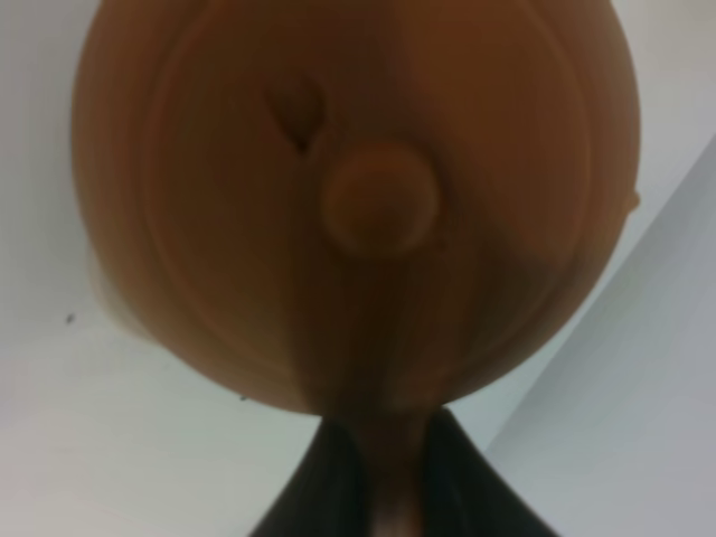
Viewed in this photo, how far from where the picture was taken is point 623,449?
49.5 centimetres

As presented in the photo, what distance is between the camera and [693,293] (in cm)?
45.6

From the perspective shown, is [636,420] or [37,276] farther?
[636,420]

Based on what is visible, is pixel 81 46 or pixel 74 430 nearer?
pixel 81 46

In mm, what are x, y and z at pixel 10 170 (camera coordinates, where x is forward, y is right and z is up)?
(156, -79, 22)

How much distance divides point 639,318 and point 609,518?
14.6cm

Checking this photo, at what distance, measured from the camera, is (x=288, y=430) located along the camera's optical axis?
12.81 inches

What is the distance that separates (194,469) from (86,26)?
0.20 meters

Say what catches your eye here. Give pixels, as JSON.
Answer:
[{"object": "brown teapot", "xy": [358, 200]}]

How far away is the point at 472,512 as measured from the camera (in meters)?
0.08

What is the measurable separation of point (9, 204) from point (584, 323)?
430 millimetres

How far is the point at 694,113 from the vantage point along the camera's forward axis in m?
0.36

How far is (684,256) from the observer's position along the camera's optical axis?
462 mm

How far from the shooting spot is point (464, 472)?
3.61 inches

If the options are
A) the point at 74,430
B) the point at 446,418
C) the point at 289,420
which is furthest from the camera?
the point at 289,420

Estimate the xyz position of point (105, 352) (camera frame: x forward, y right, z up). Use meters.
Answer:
(0.214, -0.079, -0.026)

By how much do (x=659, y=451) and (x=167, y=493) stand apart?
0.34 m

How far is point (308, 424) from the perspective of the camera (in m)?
0.33
